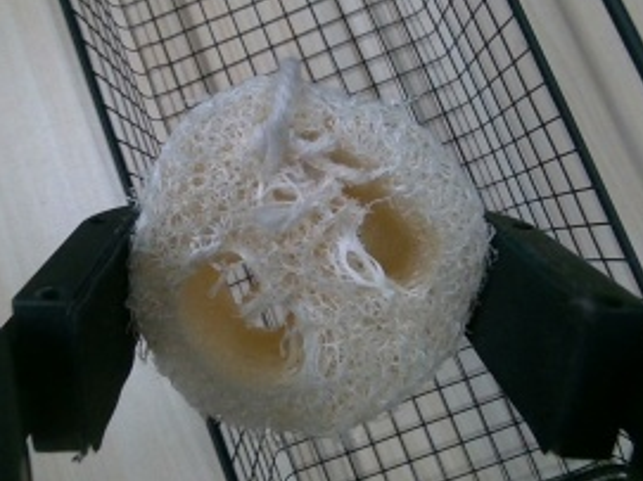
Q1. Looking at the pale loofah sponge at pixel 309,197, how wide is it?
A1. Something like 0.052 meters.

